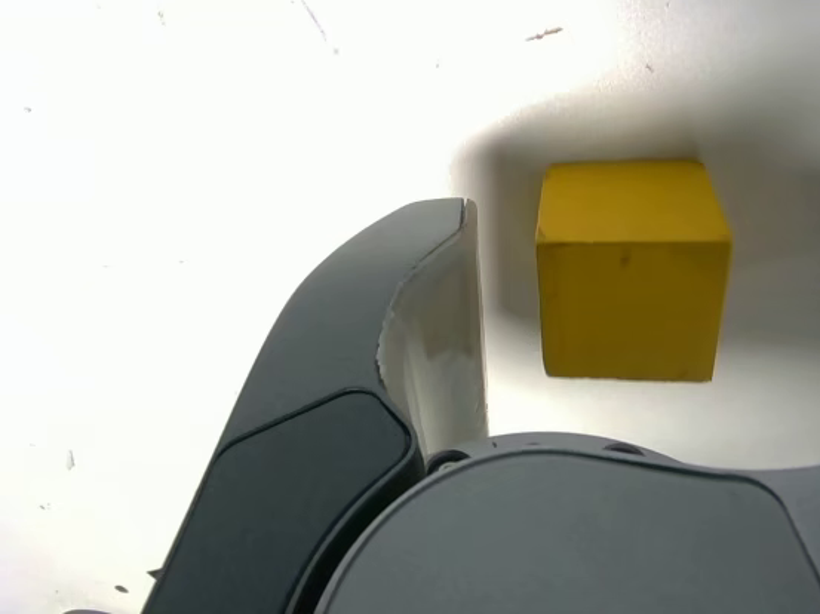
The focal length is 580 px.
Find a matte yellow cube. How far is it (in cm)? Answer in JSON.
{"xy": [633, 239], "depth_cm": 12.3}
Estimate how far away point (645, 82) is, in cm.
13.9
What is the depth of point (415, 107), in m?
0.153
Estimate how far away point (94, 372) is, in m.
0.244
